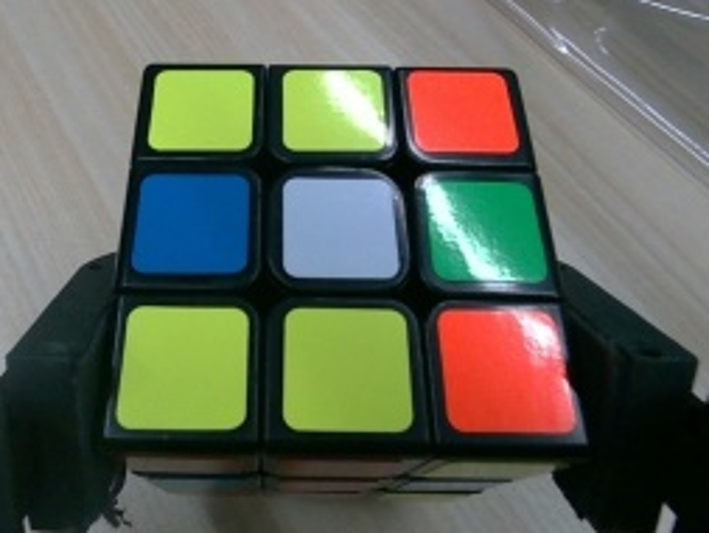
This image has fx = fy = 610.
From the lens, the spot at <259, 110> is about 8.1 cm away.
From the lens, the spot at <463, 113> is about 8.5 cm away.
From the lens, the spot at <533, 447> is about 6.9 cm away.
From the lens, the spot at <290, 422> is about 6.4 cm away.
